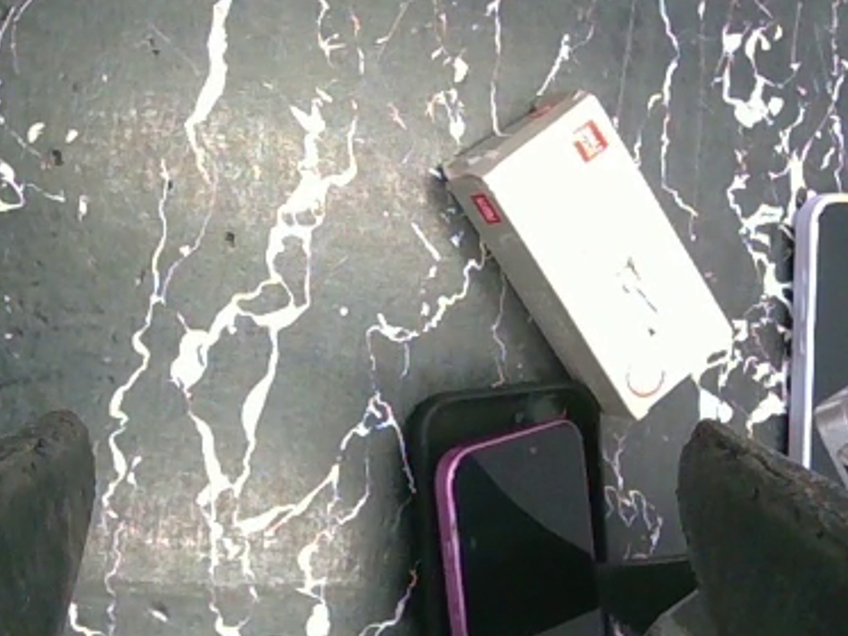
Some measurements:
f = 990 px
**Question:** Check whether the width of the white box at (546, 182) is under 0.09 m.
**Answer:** Yes.

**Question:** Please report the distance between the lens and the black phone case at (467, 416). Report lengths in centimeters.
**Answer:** 37.2 cm.

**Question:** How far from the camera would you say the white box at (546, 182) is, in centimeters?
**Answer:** 34.9 cm.

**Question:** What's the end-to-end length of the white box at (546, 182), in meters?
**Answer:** 0.115 m.

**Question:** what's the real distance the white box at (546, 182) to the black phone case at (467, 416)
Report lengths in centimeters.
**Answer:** 9.2 cm.

